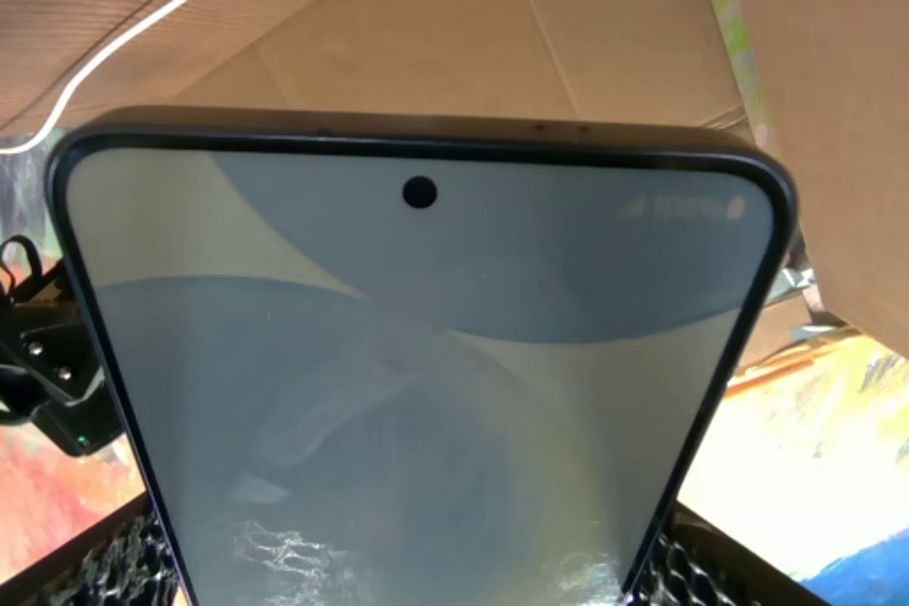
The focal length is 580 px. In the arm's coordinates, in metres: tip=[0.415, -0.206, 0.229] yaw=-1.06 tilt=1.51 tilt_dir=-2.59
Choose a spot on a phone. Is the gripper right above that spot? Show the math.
Phone: pixel (423, 307)
Where the gripper would land: (413, 520)
Offset right in the picture ≈ 0.023 m
Offset up in the picture ≈ 0.014 m
Picture right, in the arm's axes = (cos(yaw), sin(yaw)) = (cos(-1.06), sin(-1.06)) = (0.489, -0.872)
Picture up, in the arm's axes = (-sin(yaw), cos(yaw)) = (0.872, 0.489)
Move = offset right * picture right + offset up * picture up = 0.023 * (0.489, -0.872) + 0.014 * (0.872, 0.489) = (0.023, -0.013) m
Goal = tip + move = (0.415, -0.206) + (0.023, -0.013) = (0.438, -0.219) m
Distance to move = sqrt(0.023^2 + (-0.013)^2) = 0.026 m
Lined up (within 0.02 m)? 0.026 >= 0.02, so no
